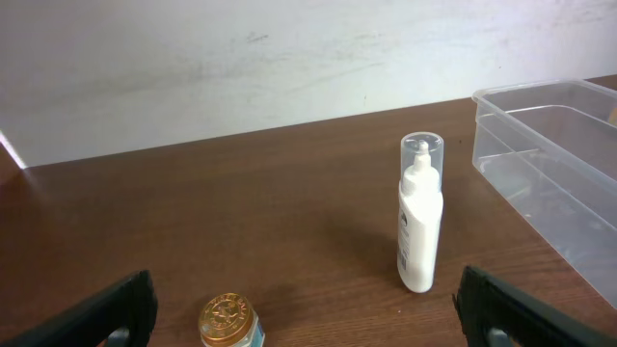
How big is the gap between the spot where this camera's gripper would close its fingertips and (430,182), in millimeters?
158

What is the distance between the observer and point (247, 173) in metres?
0.493

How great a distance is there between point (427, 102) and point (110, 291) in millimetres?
647

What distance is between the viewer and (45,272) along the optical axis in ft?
1.198

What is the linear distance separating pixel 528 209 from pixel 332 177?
236 mm

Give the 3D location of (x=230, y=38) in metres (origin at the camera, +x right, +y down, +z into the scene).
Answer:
(-0.136, -0.236, 0.540)

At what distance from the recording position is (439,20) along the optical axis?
54.9cm

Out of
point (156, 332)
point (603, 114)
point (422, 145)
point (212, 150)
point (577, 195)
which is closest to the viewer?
point (422, 145)

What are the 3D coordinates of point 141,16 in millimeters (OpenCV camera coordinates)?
(-279, -262, 514)

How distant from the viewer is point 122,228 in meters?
0.415

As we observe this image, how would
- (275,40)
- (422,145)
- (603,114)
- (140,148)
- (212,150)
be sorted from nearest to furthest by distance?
1. (422,145)
2. (603,114)
3. (275,40)
4. (212,150)
5. (140,148)

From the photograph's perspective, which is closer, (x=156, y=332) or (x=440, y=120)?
(x=156, y=332)

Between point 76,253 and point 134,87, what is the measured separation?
1.047ft

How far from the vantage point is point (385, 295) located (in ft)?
0.919

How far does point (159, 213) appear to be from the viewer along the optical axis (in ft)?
1.423

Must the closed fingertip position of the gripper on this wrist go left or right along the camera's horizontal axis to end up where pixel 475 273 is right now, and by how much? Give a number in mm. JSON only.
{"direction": "right", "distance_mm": 48}

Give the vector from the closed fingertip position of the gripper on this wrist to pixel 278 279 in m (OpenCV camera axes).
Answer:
(-0.030, 0.071, 0.216)

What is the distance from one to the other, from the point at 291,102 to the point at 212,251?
1.135ft

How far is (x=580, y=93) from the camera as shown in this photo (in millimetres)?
368

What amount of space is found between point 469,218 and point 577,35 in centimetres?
50.5

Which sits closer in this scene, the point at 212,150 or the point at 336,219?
the point at 336,219

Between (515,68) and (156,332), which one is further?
(515,68)

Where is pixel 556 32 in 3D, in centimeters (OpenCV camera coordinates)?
(45.8, -26.3, 57.3)

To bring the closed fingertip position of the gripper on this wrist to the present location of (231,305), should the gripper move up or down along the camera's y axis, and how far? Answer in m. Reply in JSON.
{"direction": "down", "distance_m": 0.063}

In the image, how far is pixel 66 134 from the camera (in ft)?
1.987

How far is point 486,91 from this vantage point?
1.262ft

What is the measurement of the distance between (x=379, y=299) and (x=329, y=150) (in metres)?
0.288
